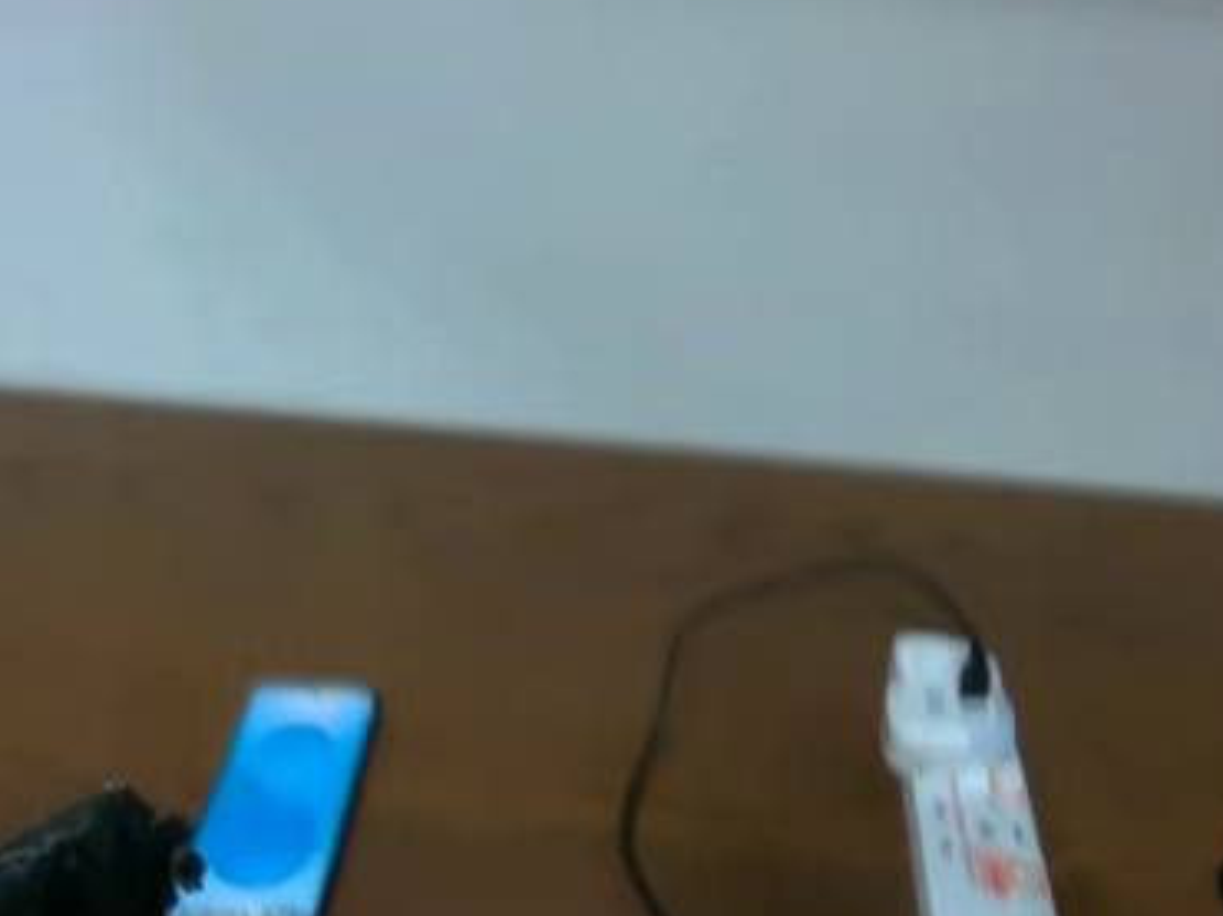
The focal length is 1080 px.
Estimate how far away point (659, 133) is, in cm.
68.9
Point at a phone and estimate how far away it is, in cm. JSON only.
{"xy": [269, 838], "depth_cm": 55.1}
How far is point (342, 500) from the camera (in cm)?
77.1
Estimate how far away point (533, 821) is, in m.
0.577
